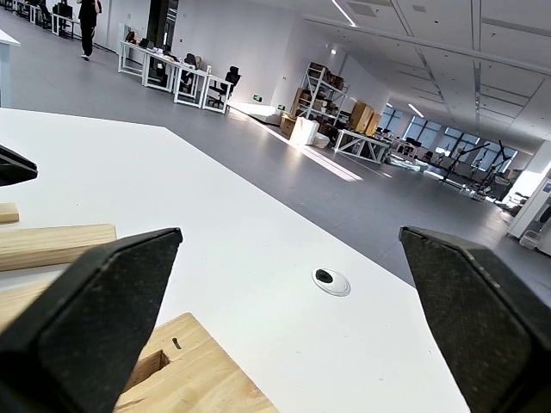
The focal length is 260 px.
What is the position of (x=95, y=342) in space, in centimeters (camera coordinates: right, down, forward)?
(-4.5, 2.9, 6.1)

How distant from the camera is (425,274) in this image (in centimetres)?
8.0

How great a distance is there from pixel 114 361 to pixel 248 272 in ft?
0.866

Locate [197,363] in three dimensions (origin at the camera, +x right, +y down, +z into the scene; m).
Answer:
(-0.059, 0.096, 0.174)

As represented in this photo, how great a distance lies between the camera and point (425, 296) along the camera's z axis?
0.080 metres

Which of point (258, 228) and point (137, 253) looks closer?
point (137, 253)

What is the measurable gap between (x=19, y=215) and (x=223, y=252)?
22.3 centimetres

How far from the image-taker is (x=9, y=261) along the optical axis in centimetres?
22.8

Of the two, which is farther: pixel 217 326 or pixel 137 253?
pixel 217 326

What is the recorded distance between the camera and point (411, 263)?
3.56 inches

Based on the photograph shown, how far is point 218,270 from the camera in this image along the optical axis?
31.4cm

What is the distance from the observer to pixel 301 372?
0.232m

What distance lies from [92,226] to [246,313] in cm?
19.1

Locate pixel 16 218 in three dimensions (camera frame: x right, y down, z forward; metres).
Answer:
(-0.276, 0.000, 0.265)

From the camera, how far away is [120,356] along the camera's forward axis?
6.8cm

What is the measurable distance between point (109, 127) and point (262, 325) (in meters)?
0.617

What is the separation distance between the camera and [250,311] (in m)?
0.275

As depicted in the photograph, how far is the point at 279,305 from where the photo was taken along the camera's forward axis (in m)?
0.297

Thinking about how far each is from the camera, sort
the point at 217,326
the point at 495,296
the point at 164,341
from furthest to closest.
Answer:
the point at 217,326, the point at 164,341, the point at 495,296

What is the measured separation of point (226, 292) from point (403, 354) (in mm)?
207

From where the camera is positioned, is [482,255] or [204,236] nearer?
[482,255]

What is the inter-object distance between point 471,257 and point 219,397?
165mm

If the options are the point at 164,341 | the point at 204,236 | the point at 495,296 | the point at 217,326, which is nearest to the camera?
the point at 495,296
